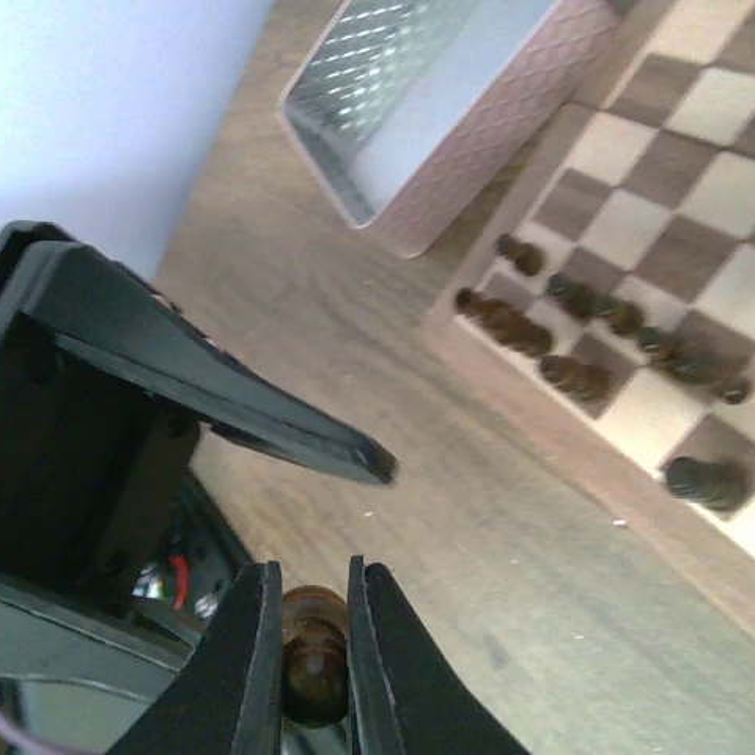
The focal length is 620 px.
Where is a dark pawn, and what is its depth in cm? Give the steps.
Position in the image: (710, 483)
Opposite edges: (702, 503), (707, 463)
Size in the image = sqrt((707 - 702)^2 + (503 - 463)^2) = 40 px
True size ≈ 1.4 cm
Depth = focal length * true size / size in the image = 620 * 1.4 / 40 = 21.7 cm
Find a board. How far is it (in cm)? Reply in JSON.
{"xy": [661, 195], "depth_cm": 26.3}
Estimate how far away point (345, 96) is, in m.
0.47
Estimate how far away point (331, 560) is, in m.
0.39
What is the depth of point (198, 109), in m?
0.68
